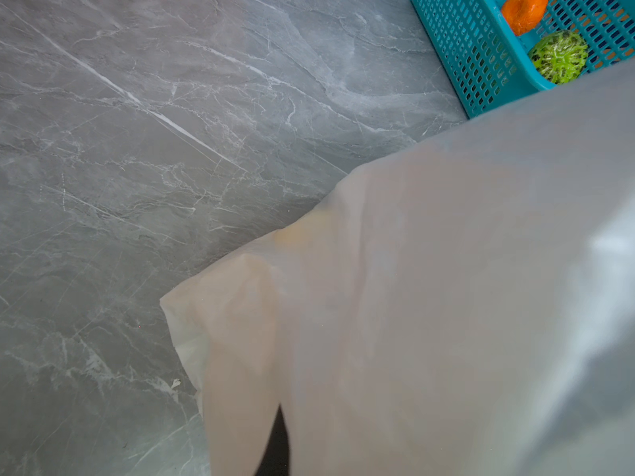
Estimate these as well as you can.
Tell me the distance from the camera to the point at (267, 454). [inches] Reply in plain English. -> The distance from the camera to the point at (267, 454) comes out to 2.6 inches.
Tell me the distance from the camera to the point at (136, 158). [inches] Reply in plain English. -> The distance from the camera to the point at (136, 158) comes out to 11.0 inches.
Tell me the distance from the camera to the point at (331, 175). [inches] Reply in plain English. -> The distance from the camera to the point at (331, 175) comes out to 12.6 inches.
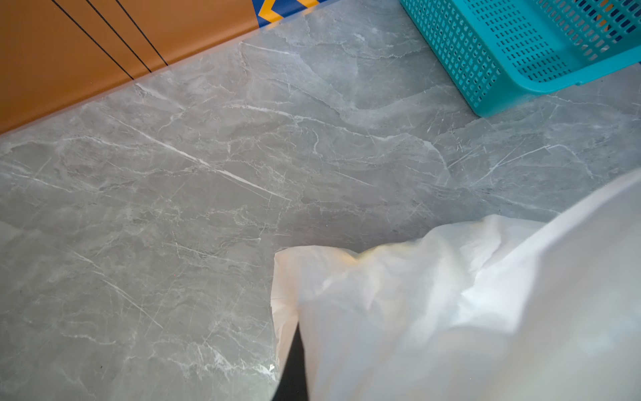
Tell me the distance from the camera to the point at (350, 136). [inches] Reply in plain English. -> The distance from the camera to the point at (350, 136) comes out to 14.4 inches.
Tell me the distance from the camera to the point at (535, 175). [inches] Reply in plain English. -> The distance from the camera to the point at (535, 175) comes out to 12.9 inches.
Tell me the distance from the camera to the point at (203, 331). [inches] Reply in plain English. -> The distance from the camera to the point at (203, 331) comes out to 11.9 inches.
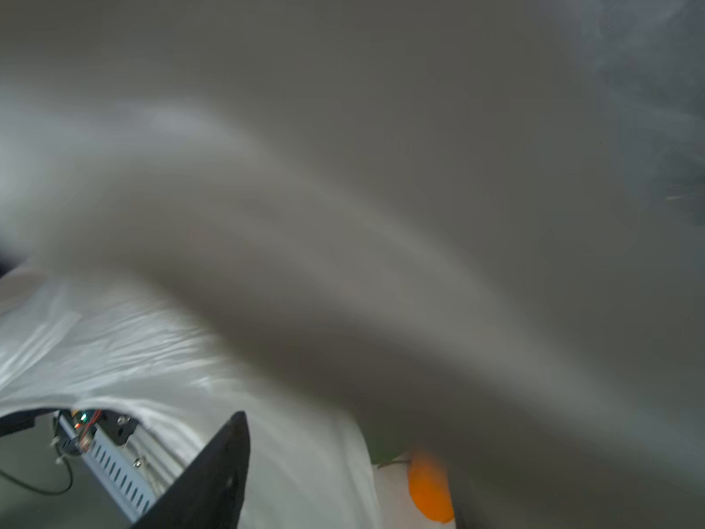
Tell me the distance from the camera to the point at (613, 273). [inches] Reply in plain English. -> The distance from the camera to the point at (613, 273) comes out to 9.8 inches.
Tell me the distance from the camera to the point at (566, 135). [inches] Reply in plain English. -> The distance from the camera to the point at (566, 135) comes out to 10.6 inches.
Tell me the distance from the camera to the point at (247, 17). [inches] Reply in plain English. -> The distance from the camera to the point at (247, 17) comes out to 15.6 inches.
